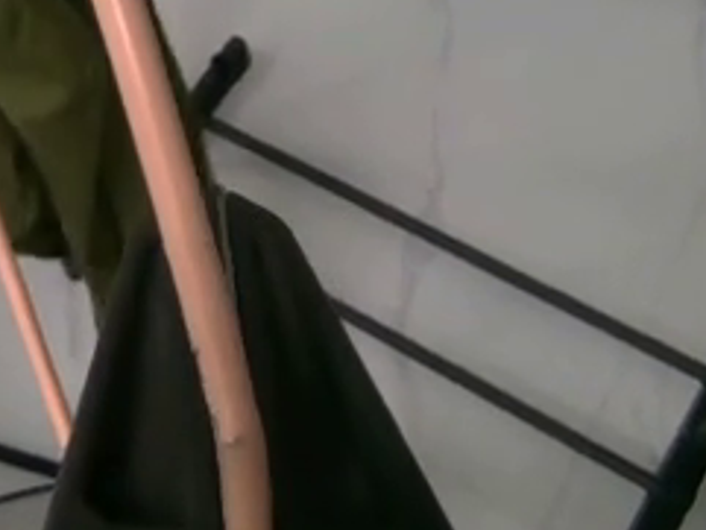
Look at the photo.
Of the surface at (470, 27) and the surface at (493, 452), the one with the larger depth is the surface at (470, 27).
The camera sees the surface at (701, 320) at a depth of 121 centimetres.
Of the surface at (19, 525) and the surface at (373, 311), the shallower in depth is the surface at (19, 525).
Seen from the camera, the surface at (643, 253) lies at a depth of 124 centimetres.
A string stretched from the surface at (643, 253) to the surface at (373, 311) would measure 33 centimetres.
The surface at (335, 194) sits 126 centimetres from the camera.
